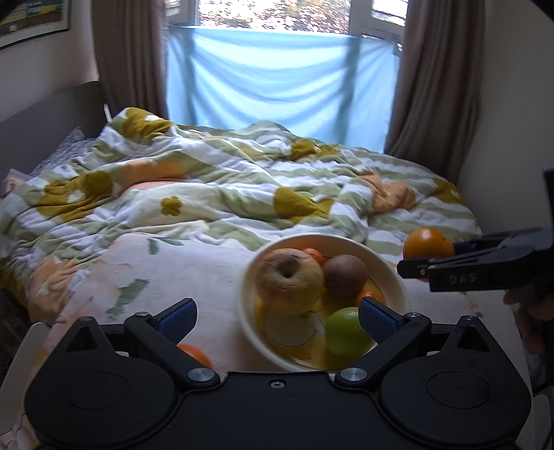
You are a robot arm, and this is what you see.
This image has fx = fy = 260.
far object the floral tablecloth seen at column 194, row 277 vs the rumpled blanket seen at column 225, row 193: the rumpled blanket
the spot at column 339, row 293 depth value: 0.28 metres
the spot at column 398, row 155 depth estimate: 1.22 metres
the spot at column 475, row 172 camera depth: 0.94 metres
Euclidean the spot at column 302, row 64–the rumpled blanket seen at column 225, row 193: 0.94 metres
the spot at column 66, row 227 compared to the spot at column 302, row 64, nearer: the spot at column 66, row 227
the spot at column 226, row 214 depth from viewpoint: 0.71 metres
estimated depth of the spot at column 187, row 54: 1.13 metres
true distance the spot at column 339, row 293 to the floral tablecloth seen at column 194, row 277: 0.18 metres
